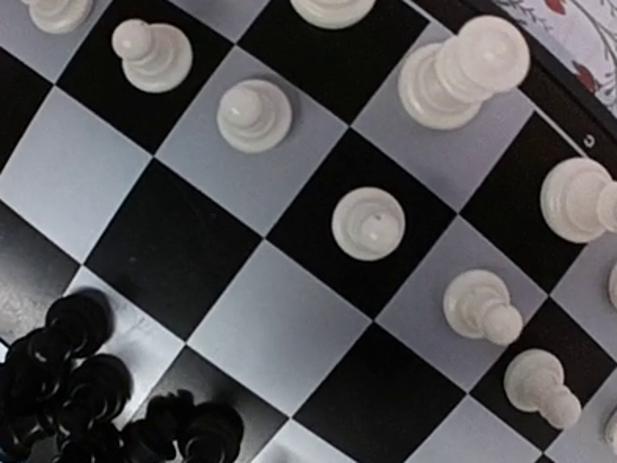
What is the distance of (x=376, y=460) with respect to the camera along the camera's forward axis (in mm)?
127

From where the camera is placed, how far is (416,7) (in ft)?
0.376

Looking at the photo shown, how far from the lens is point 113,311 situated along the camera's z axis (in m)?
0.122

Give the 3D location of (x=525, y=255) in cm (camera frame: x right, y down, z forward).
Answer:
(5.2, 0.5, 12.1)

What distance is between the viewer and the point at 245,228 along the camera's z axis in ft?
0.393

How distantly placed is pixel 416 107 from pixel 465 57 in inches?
1.28

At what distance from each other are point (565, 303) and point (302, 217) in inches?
2.71

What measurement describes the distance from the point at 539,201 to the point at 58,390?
123mm

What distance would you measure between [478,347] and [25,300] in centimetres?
11.3

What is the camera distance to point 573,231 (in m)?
0.115

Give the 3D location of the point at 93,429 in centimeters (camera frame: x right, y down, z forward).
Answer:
(-5.4, 4.9, 12.1)

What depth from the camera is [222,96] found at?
11.6 cm

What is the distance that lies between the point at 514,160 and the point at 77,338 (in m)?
0.109

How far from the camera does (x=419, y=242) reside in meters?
0.120

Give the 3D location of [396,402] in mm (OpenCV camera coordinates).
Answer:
(22, 41, 125)

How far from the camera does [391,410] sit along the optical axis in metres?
0.125

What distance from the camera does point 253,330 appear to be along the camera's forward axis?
0.402ft
